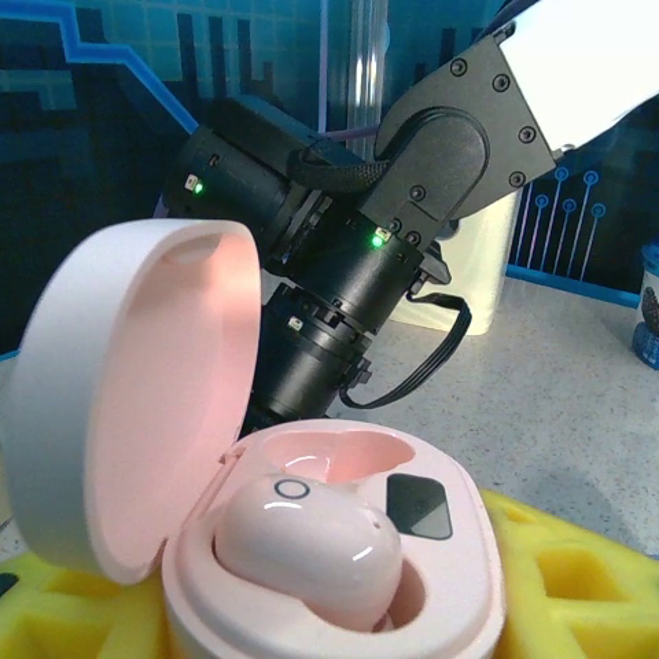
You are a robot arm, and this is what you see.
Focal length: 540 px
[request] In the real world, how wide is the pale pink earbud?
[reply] 0.5in
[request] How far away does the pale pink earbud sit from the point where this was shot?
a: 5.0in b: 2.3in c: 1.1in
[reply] b
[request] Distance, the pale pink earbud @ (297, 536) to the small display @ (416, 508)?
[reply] 0.8in
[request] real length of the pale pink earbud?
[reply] 0.9in
